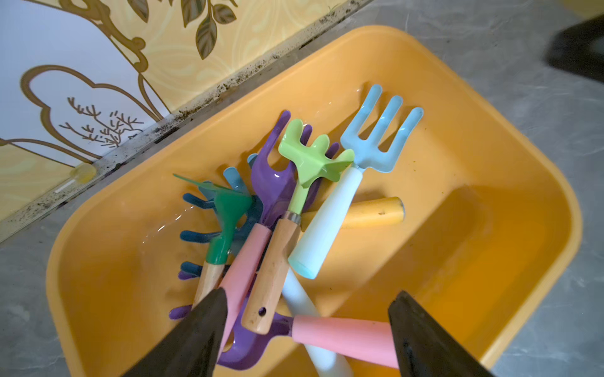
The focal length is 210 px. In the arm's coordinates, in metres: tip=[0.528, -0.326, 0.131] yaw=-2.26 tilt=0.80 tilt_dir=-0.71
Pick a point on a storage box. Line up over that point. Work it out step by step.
Storage box: at (473, 107)
Where the gripper would land: (301, 281)
Gap right in the picture ≈ 0.156 m
Gap up in the picture ≈ 0.138 m
Picture right, in the arm's axes = (cos(yaw), sin(yaw)) = (cos(-2.26), sin(-2.26)) = (-0.636, -0.772)
Picture up, in the arm's axes = (-sin(yaw), cos(yaw)) = (0.772, -0.636)
Move = gap right × picture right + gap up × picture up = 0.156 × (-0.636, -0.772) + 0.138 × (0.772, -0.636) = (0.007, -0.208) m
Target = tip + move = (0.528, -0.326) + (0.007, -0.208) = (0.535, -0.534) m
Length of the move = √(0.007² + (-0.208)²) = 0.208 m
Lined up before moving (within 0.02 m)? 0.208 ≥ 0.02, so no
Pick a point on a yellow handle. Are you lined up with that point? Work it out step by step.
Yellow handle: at (369, 214)
Where the gripper would land: (301, 281)
Gap right in the picture ≈ 0.068 m
Gap up in the picture ≈ 0.057 m
Picture right, in the arm's axes = (cos(yaw), sin(yaw)) = (cos(-2.26), sin(-2.26)) = (-0.636, -0.772)
Picture up, in the arm's axes = (-sin(yaw), cos(yaw)) = (0.772, -0.636)
Move = gap right × picture right + gap up × picture up = 0.068 × (-0.636, -0.772) + 0.057 × (0.772, -0.636) = (0.001, -0.089) m
Target = tip + move = (0.528, -0.326) + (0.001, -0.089) = (0.529, -0.415) m
Length of the move = √(0.001² + (-0.089)²) = 0.089 m
Lined up (within 0.02 m)? 0.089 ≥ 0.02, so no
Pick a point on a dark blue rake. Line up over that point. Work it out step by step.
Dark blue rake: at (196, 236)
Where the gripper would land: (301, 281)
Gap right in the picture ≈ -0.099 m
Gap up in the picture ≈ 0.037 m
Picture right, in the arm's axes = (cos(yaw), sin(yaw)) = (cos(-2.26), sin(-2.26)) = (-0.636, -0.772)
Picture up, in the arm's axes = (-sin(yaw), cos(yaw)) = (0.772, -0.636)
Move = gap right × picture right + gap up × picture up = -0.099 × (-0.636, -0.772) + 0.037 × (0.772, -0.636) = (0.092, 0.053) m
Target = tip + move = (0.528, -0.326) + (0.092, 0.053) = (0.620, -0.273) m
Length of the move = √(0.092² + 0.053²) = 0.106 m
Lined up before moving (within 0.02 m)? 0.106 ≥ 0.02, so no
